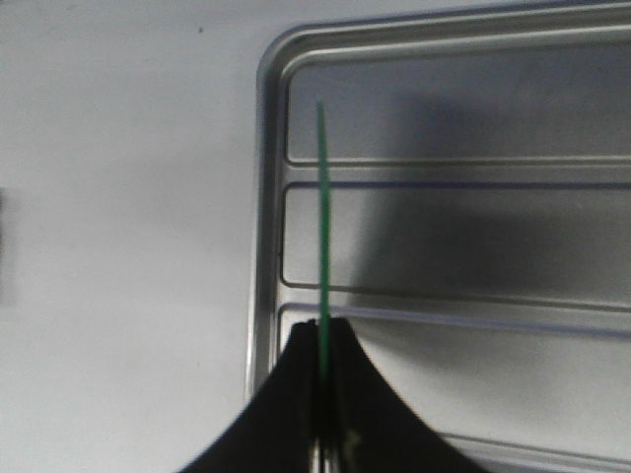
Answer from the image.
Which one is closer up, point [525, 446] or point [105, 195]? Answer: point [525, 446]
At what distance from the camera does point [257, 189] appear? No need to be exact. Answer: 177 millimetres
Please tell me the depth of point [545, 407] as seen from the camera. No need to be exact. Answer: 150 millimetres
Work out whether point [288, 282] or point [48, 431] is the more distant one. Answer: point [48, 431]
How far is point [545, 407] away from point [263, 24]? No need to be exact. Answer: 164 millimetres
Tell me how far into the scene point [263, 24] sits, measured from the camera. No need to be exact. Answer: 184 millimetres
